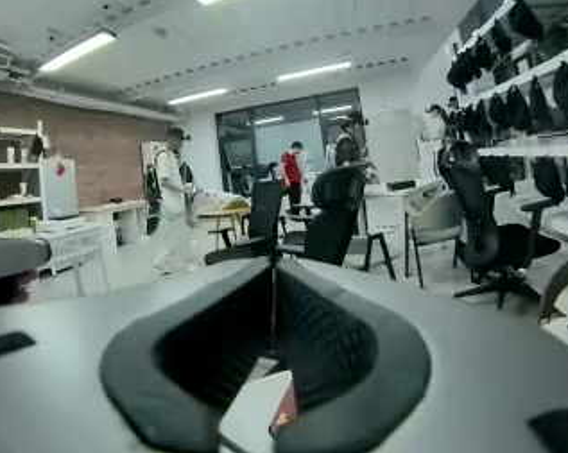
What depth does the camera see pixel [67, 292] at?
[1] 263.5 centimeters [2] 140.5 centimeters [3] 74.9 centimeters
1
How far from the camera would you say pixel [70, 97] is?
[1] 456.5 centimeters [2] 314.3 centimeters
2
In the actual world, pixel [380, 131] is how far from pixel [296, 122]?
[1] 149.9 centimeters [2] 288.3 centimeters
1
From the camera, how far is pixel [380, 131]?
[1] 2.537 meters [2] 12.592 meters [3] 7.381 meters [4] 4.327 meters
4
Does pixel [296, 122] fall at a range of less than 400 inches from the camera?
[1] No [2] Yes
2
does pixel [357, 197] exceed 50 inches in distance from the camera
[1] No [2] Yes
1
